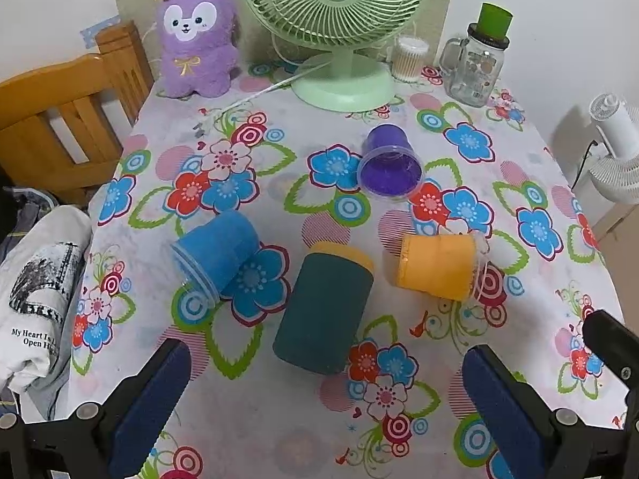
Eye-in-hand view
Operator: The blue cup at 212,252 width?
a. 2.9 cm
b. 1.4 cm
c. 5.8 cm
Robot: c
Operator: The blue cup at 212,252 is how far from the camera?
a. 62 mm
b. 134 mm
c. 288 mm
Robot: c
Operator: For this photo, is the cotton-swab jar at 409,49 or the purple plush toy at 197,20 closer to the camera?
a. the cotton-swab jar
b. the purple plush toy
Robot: b
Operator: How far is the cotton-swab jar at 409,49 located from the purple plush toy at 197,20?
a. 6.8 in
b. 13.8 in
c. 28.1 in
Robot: b
